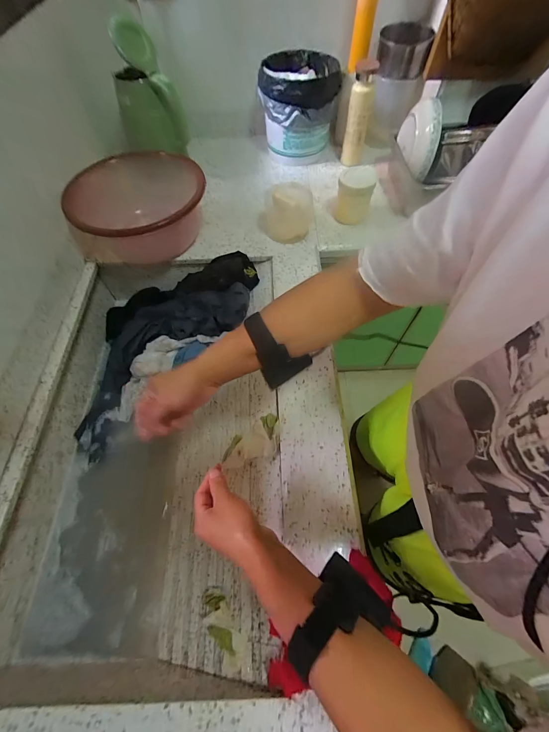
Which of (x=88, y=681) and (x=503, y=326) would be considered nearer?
(x=503, y=326)

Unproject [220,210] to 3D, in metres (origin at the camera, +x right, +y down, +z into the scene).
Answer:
(-0.146, -0.418, 0.800)

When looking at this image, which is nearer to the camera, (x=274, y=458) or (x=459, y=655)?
(x=274, y=458)

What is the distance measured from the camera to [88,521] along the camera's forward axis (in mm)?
592

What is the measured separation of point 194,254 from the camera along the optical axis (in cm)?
71.6

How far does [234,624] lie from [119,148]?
3.588ft

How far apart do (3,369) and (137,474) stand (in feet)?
1.014

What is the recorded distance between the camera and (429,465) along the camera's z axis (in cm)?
28.5

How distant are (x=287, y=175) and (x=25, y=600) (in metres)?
1.155

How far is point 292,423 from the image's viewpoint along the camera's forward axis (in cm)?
52.3

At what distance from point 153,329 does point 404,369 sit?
1.096 m

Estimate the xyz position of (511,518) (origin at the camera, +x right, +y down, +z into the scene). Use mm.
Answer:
(158, 102, 198)

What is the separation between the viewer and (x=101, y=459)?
2.104ft

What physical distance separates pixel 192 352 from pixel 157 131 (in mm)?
617

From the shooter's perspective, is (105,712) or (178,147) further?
(178,147)

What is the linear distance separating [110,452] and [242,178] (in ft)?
2.685

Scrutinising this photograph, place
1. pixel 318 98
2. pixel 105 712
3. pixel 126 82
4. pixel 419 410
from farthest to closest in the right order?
pixel 318 98, pixel 126 82, pixel 105 712, pixel 419 410

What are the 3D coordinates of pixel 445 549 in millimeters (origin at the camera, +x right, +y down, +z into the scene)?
(142, 153, 247)

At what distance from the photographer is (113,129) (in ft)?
2.486

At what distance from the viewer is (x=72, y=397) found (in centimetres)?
63.5

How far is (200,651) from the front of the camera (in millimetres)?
459

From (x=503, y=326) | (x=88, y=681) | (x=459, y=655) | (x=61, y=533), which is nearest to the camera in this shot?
(x=503, y=326)

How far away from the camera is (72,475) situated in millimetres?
617
